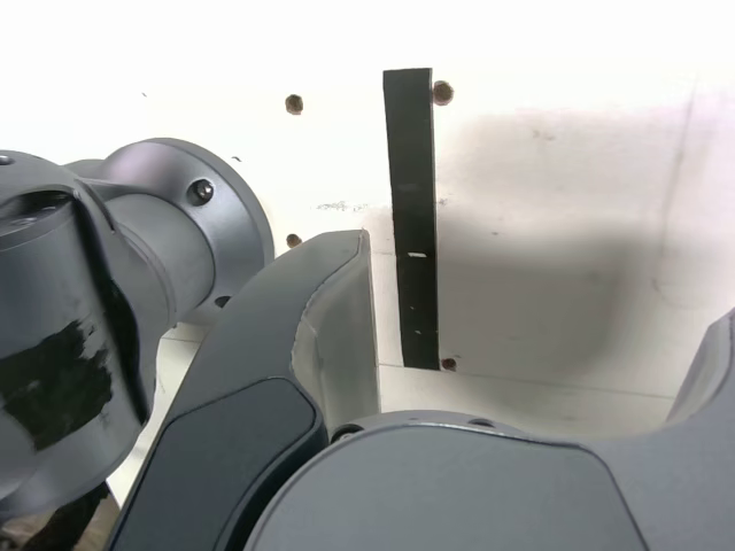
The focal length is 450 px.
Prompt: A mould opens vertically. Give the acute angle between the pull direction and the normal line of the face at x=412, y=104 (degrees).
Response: 0

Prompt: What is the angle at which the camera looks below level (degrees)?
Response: 58

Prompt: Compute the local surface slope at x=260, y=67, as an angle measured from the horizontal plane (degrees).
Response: 0

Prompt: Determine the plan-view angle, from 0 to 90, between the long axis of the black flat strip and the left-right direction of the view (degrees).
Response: 85

